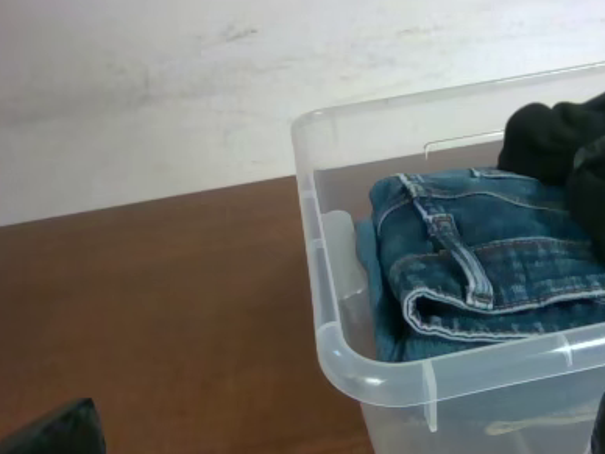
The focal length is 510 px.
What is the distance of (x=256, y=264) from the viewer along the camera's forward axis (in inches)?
18.73

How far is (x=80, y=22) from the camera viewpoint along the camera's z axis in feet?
1.804

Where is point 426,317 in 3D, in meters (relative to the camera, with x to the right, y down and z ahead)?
(0.055, 0.040, 0.218)

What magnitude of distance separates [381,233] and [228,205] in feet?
1.140

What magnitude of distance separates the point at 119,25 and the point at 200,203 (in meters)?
0.204

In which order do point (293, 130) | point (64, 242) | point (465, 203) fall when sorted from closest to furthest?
point (465, 203)
point (293, 130)
point (64, 242)

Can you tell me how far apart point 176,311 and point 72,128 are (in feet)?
0.961

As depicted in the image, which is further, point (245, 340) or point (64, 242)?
point (64, 242)

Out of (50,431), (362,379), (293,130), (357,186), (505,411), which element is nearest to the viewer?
(50,431)

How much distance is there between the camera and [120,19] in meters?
0.548

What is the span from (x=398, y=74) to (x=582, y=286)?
0.416m

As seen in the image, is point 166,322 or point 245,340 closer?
point 245,340

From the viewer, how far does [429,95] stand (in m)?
0.378

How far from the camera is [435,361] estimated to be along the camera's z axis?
0.477 ft

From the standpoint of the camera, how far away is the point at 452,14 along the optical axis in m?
0.545

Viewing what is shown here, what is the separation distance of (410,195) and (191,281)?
25.7cm

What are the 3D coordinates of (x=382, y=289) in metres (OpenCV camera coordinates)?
(0.040, 0.031, 0.245)

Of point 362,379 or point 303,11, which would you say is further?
point 303,11

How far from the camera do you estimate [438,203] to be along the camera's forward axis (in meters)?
0.273

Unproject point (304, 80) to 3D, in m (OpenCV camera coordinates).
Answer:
(0.004, -0.165, 0.580)

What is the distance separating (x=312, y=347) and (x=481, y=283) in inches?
6.81

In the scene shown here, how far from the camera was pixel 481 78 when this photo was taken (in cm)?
57.9

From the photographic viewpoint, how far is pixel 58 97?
0.588 m
